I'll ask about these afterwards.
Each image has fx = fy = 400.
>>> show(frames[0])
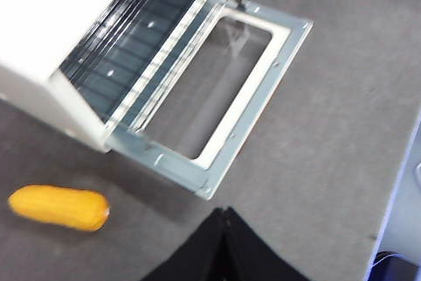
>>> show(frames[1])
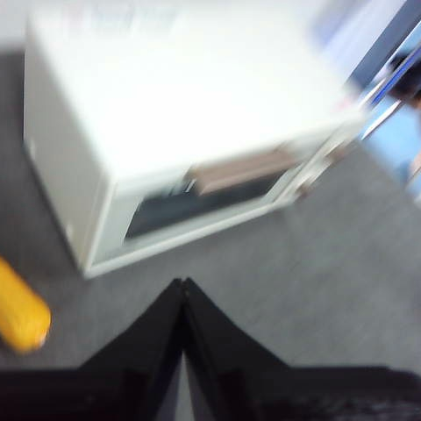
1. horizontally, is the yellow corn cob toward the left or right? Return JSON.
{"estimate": "left"}
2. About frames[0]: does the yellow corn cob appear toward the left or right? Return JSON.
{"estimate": "left"}
